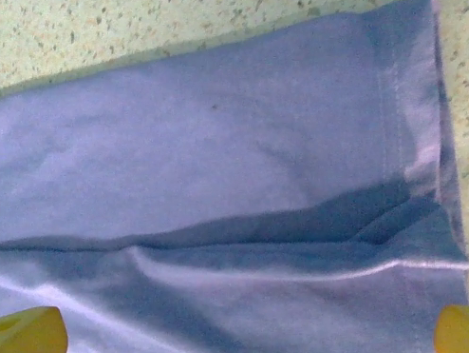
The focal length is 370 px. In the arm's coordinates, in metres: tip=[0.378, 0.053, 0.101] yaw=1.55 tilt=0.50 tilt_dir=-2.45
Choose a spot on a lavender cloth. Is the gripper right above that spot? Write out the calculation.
Lavender cloth: at (233, 214)
Going straight down, the gripper lands at: (301, 257)
Error right in the picture ≈ -0.039 m
Error up in the picture ≈ 0.012 m
Picture right, in the arm's axes = (cos(yaw), sin(yaw)) = (cos(1.55), sin(1.55)) = (0.021, 1.000)
Picture up, in the arm's axes = (-sin(yaw), cos(yaw)) = (-1.000, 0.021)
Move = error right × picture right + error up × picture up = -0.039 × (0.021, 1.000) + 0.012 × (-1.000, 0.021) = (-0.013, -0.039) m
Goal = tip + move = (0.378, 0.053) + (-0.013, -0.039) = (0.365, 0.014) m
Distance to move = √((-0.013)² + (-0.039)²) = 0.041 m
Lined up (within 0.02 m)? 0.041 ≥ 0.02, so no
